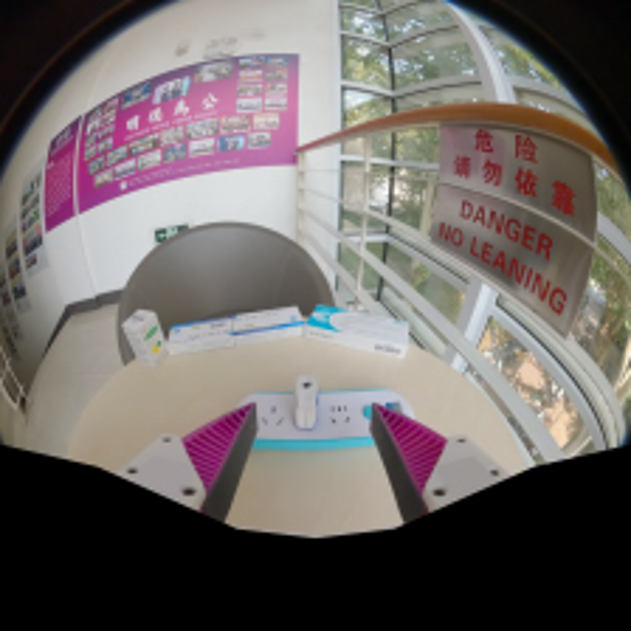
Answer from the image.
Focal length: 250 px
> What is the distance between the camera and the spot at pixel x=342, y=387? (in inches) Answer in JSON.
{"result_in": 11.9}
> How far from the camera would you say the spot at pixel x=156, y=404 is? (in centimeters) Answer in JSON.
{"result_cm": 25.5}
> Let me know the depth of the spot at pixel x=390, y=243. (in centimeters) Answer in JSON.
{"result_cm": 237.8}
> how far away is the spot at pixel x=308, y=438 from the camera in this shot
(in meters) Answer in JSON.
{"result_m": 0.211}
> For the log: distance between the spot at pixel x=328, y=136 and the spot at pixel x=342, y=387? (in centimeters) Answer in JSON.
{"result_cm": 120.1}
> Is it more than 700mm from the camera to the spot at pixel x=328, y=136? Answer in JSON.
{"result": true}
